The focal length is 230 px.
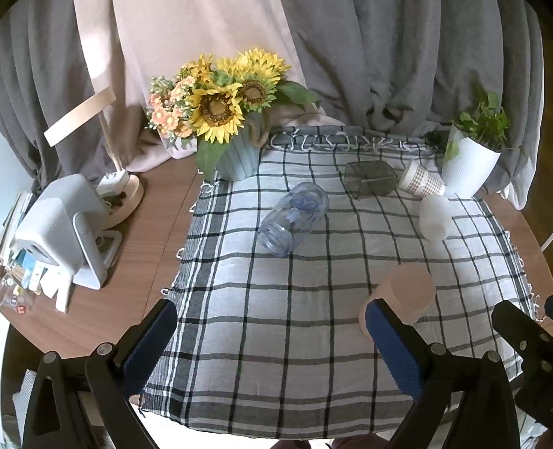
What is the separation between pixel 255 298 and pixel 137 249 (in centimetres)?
26.6

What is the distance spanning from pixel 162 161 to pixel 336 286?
0.575m

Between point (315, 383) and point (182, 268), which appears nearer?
point (315, 383)

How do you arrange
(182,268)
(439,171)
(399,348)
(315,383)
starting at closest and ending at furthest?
(399,348), (315,383), (182,268), (439,171)

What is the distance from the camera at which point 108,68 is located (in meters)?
0.359

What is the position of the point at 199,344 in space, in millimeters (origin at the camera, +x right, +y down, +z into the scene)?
(-105, 163, 272)

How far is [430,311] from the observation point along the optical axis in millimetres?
272

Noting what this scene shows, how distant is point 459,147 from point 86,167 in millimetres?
1060

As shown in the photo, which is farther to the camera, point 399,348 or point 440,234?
point 440,234

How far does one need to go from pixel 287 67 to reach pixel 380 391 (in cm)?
55.0

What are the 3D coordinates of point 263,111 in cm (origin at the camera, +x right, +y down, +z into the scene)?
(-2.4, -22.3, 41.7)

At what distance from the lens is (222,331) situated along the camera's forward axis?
285 mm

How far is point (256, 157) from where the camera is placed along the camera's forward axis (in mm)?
487

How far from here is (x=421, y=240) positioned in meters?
0.359

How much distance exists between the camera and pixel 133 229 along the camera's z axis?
0.434 meters

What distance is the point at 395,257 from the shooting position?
0.343m

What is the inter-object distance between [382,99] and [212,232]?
50.0cm

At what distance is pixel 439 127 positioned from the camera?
509 millimetres

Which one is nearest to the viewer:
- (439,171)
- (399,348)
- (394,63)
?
(399,348)

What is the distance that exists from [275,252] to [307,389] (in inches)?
8.14

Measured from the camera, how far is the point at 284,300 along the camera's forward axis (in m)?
0.312

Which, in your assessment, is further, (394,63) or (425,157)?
(425,157)

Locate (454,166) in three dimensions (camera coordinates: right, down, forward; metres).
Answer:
(0.416, -0.141, 0.406)
